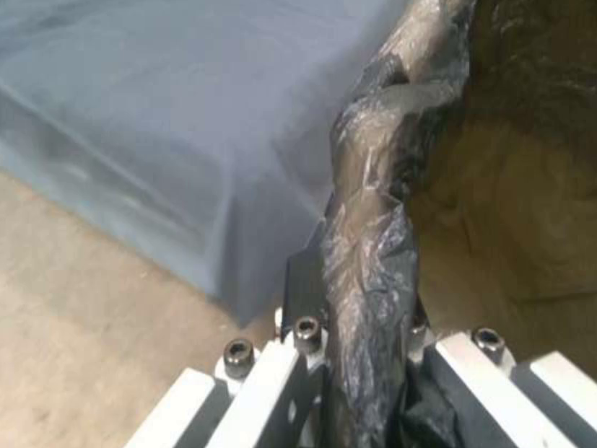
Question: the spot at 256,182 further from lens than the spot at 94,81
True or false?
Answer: False.

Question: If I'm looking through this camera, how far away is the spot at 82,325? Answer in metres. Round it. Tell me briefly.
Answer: 0.62 metres from the camera.

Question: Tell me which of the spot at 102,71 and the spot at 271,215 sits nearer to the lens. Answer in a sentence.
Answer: It looks like the spot at 271,215 is nearer.

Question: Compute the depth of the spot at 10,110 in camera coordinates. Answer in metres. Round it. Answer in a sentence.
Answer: That's 0.46 metres.

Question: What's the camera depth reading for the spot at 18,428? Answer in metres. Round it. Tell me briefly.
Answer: 0.52 metres, roughly.

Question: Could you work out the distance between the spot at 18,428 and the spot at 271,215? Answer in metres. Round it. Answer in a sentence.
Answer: It's about 0.45 metres.

